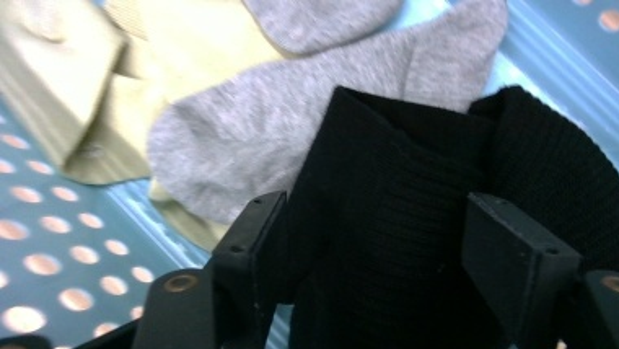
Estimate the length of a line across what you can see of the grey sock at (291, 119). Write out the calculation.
Real size ≈ 14.5 cm
Edge pixels: (161, 182), (505, 18)
Apparent size = √((505 − 161)² + (182 − 18)²) = 381 px
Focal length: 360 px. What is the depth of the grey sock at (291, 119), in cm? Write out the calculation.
Distance from the camera = focal length × real size / apparent size = 360 × 14.5 / 381 = 13.7 cm
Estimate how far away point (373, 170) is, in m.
0.107
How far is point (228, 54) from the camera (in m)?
0.150
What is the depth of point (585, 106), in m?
0.149
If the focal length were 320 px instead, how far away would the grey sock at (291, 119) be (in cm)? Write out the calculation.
Distance from the camera = focal length × real size / apparent size = 320 × 14.5 / 381 = 12.2 cm
